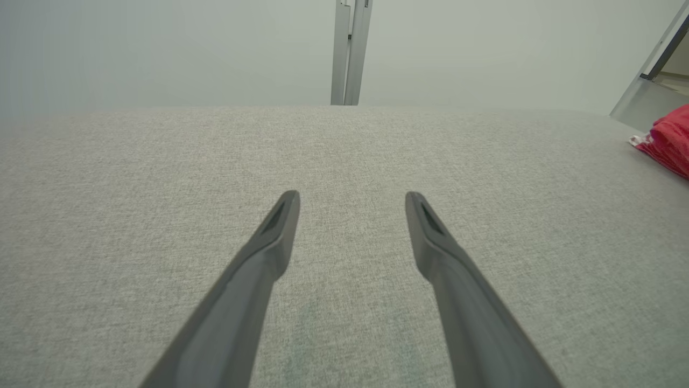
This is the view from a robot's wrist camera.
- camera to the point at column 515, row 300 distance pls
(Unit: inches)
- Around 6.3 in.
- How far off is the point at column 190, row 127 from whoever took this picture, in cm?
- Depth: 28.3 cm.
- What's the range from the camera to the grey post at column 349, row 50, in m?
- The camera is 0.611 m from the grey post at column 349, row 50.
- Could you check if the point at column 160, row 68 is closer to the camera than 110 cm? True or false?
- True
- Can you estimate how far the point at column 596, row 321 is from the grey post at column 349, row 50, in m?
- I get 0.625 m.
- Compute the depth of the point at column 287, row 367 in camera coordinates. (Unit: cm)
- Somewhere near 12.3 cm.
